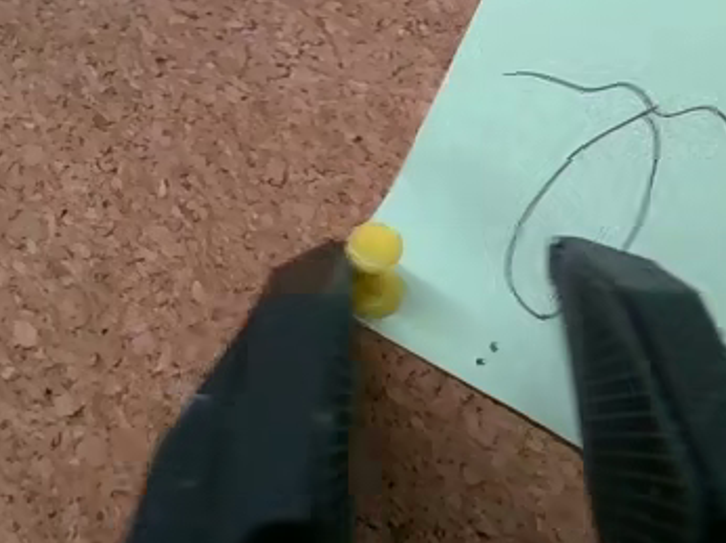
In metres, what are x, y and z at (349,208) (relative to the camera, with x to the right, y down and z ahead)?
(-0.002, -0.009, 0.114)

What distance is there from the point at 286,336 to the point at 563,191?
5.1 centimetres

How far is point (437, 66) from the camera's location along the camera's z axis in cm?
12.7

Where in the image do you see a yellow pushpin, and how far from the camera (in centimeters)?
(372, 271), 9.8 centimeters

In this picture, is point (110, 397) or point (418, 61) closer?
point (110, 397)

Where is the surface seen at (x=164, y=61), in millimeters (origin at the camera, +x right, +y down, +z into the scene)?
(-31, -32, 125)

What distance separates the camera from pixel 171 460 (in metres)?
0.066

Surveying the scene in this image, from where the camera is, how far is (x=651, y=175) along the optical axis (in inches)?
4.21

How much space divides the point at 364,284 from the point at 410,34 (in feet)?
0.161

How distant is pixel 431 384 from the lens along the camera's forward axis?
10.3 cm

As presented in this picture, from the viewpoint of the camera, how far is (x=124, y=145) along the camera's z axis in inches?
4.62

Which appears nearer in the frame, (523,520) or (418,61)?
(523,520)

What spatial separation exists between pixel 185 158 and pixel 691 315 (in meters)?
0.071

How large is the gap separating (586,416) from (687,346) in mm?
19

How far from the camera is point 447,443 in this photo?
9.9cm

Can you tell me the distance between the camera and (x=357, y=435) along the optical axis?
99 millimetres

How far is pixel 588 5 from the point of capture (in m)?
0.111

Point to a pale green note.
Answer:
(695, 47)
